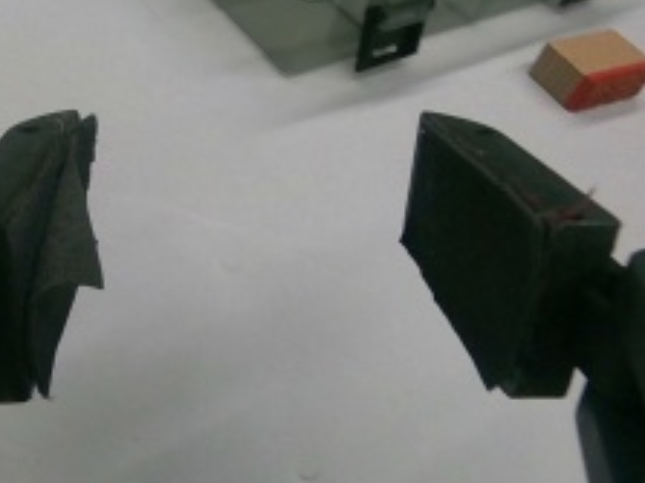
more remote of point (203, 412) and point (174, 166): point (174, 166)
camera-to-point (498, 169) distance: 0.093 meters
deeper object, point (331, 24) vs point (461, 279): point (331, 24)
